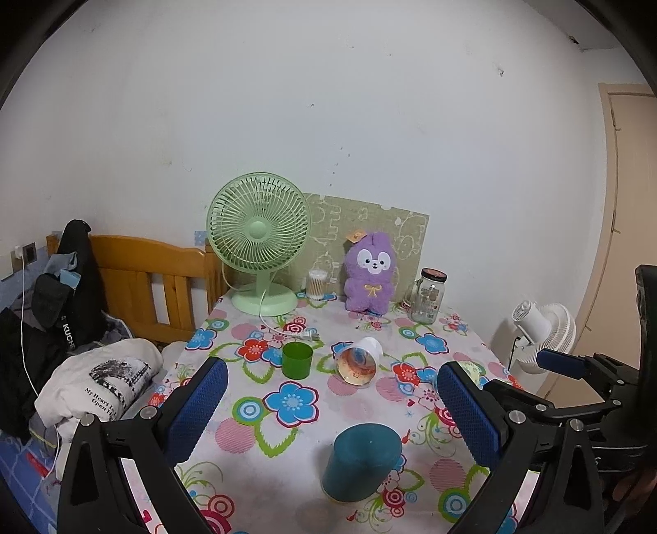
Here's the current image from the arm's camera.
Question: Towing the teal cup seen at (361,462) and the white paper cup seen at (359,362) away from the lens together, is the teal cup seen at (361,462) the trailing one?
Options: yes | no
Answer: yes

Question: Suppose you list the objects from nearest to farthest relative to the camera. Is the teal cup seen at (361,462) listed later than the small green cup seen at (297,360)?
Options: yes | no
Answer: no

